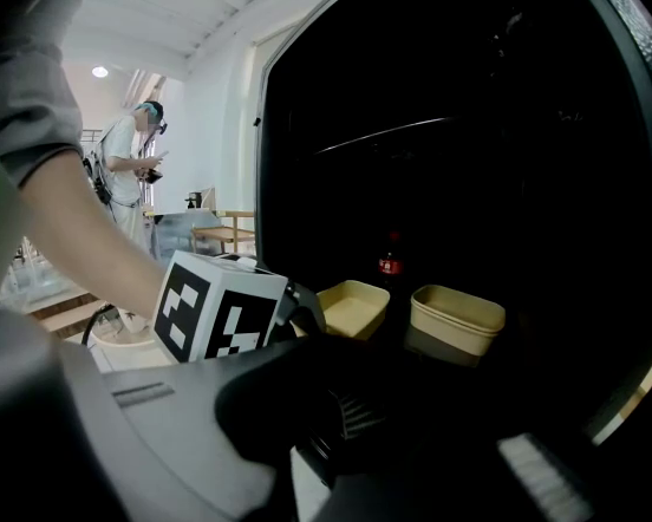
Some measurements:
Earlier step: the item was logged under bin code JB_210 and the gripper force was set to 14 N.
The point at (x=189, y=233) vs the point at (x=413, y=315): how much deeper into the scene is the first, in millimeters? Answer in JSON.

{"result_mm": 835}

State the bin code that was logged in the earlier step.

JB_210

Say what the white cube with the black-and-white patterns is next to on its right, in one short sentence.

It is next to a pale yellow container.

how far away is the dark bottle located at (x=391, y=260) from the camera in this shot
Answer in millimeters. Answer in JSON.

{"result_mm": 368}

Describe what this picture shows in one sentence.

A wide-angle view shows an arm beside a cube with black-and-white markers, two pale yellow containers and a dark bottle with a red label against a black area, and a person standing in a bright room in the background.

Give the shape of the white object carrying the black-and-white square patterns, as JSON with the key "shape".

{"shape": "cube"}

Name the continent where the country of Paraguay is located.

Paraguay is located in South America.

